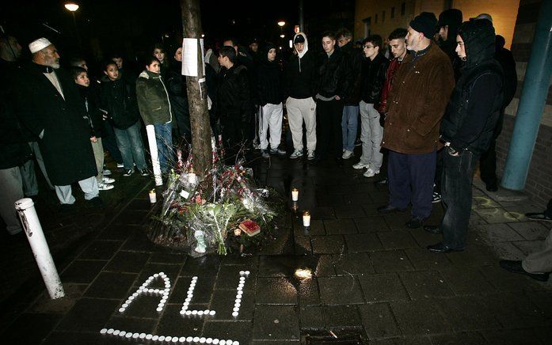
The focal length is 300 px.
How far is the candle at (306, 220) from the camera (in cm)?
418.4
